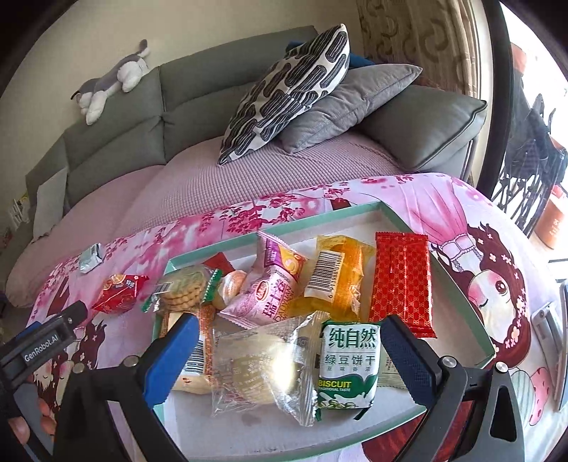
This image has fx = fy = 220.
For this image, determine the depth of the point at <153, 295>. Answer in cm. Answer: That's 17.0 cm.
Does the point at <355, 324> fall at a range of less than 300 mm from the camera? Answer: Yes
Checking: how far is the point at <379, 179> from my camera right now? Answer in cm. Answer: 35.0 cm, roughly.
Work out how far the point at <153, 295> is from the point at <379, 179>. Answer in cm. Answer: About 37.6 cm, straight-line.
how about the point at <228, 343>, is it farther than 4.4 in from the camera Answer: Yes
